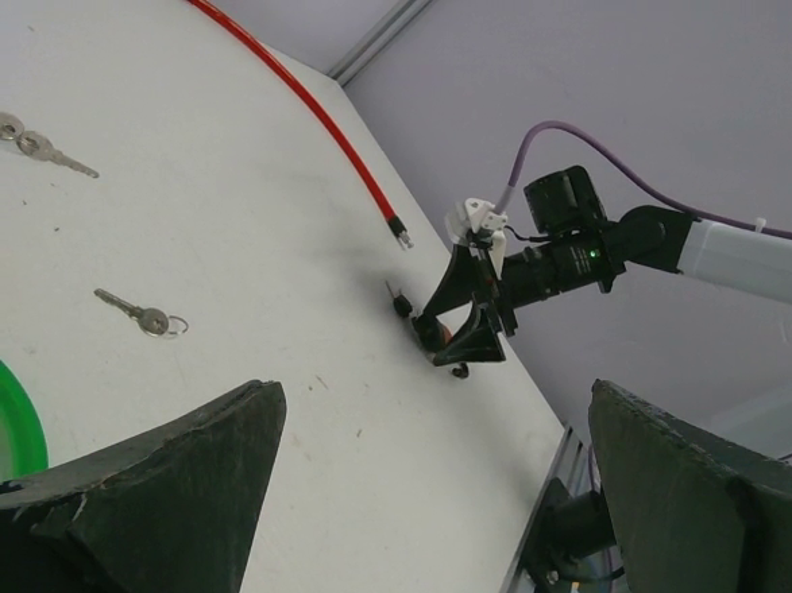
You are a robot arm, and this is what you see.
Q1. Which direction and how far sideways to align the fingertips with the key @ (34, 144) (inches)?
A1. It's 9.6 in left.

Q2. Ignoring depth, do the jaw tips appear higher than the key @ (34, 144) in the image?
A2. No.

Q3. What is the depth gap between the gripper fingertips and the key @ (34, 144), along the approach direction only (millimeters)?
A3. The key @ (34, 144) is 205 mm ahead.

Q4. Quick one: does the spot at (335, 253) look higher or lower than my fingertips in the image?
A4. In the image, the spot at (335, 253) appears higher than the fingertips.

